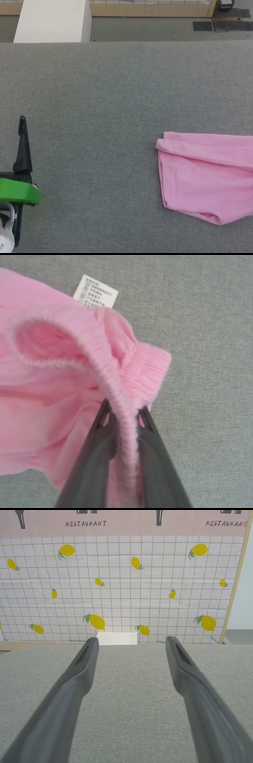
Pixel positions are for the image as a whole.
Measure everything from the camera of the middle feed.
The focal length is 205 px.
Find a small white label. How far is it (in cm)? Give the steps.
Pixel: (96, 292)
Opposite edges: (77, 286), (113, 303)
Size in the image = sqrt((113 - 77)**2 + (303 - 286)**2) = 40 px
Actual size ~ 2.7 cm
Distance = focal length * actual size / size in the image = 205 * 2.7 / 40 = 13.8 cm
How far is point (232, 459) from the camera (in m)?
0.193
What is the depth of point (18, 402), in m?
0.129
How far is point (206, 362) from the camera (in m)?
0.166
